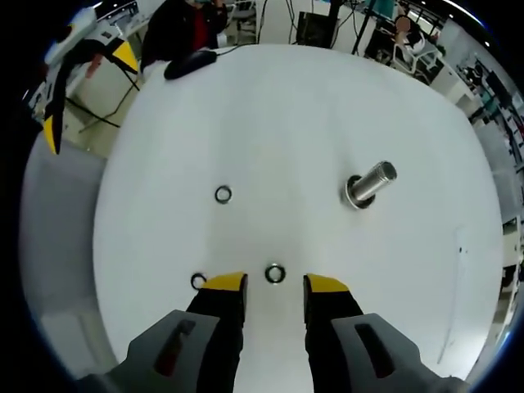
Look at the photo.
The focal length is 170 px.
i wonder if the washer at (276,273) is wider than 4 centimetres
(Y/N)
N.

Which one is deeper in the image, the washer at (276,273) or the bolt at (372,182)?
washer

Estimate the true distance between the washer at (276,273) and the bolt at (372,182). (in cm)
11.5

